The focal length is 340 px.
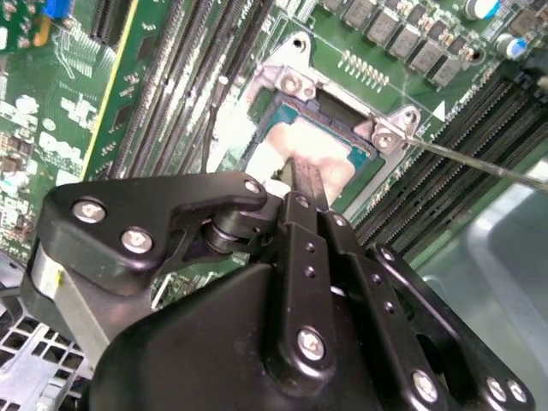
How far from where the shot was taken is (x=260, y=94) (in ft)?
0.471

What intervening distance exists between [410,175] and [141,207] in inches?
4.91

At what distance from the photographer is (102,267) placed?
67mm

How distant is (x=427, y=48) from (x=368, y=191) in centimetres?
6.6

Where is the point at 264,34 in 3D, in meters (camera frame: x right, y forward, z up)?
(-0.003, 0.131, 0.065)

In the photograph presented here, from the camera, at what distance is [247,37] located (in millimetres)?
132

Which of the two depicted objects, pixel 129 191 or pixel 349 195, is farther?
pixel 349 195

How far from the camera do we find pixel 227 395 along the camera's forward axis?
2.16 inches

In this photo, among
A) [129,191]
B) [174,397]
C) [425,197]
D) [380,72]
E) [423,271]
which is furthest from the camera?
[423,271]

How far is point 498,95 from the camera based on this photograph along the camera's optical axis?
13.6cm

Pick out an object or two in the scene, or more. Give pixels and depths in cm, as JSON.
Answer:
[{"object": "cpu", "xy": [321, 148], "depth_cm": 14.9}]

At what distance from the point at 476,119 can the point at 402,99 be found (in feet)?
0.110

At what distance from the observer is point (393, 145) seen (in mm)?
148

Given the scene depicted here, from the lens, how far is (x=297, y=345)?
0.062 m

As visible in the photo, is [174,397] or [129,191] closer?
[174,397]

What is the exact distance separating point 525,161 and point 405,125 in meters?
0.059

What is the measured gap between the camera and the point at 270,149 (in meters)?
0.150

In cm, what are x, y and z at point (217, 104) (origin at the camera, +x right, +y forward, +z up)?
(-2.4, 14.6, 4.2)
